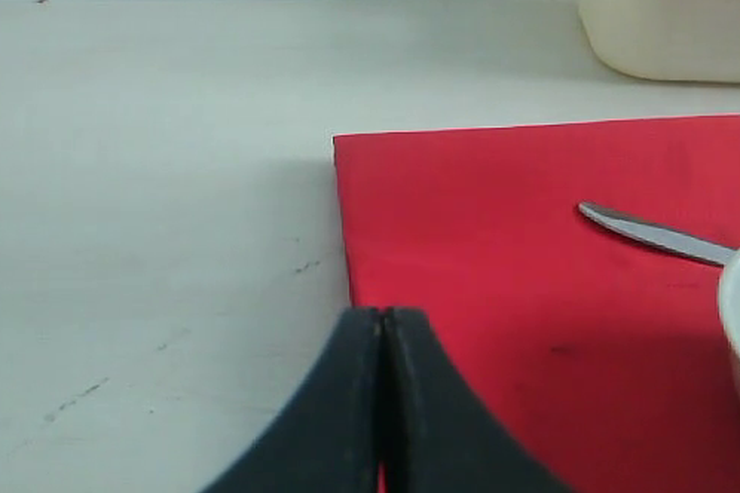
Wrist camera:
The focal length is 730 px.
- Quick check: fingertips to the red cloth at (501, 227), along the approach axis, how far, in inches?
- about 9.4 in
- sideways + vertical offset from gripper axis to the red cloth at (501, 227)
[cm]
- right 6.1 cm, then down 9.0 cm
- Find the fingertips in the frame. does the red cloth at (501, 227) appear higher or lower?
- higher
